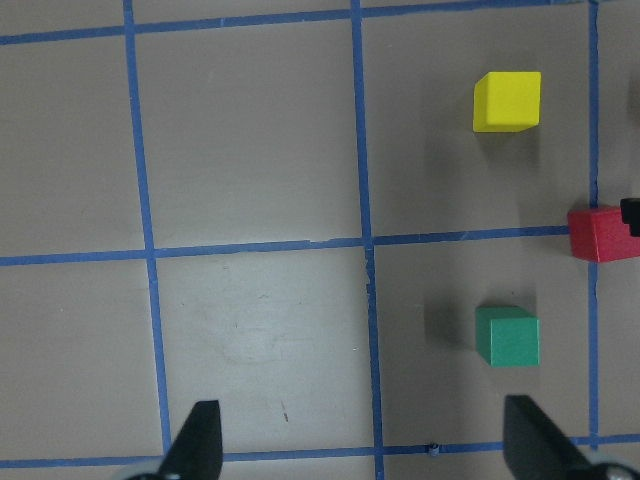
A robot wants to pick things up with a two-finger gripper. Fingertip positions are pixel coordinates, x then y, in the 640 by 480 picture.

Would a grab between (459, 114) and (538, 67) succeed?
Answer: Yes

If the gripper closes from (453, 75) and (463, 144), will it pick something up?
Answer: No

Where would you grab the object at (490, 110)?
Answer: [[458, 111], [546, 101]]

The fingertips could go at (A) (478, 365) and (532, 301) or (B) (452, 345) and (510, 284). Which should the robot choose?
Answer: A

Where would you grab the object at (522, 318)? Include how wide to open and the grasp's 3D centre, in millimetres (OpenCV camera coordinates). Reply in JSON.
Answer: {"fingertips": [[466, 335], [542, 330]], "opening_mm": 79, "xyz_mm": [183, 97, 486]}

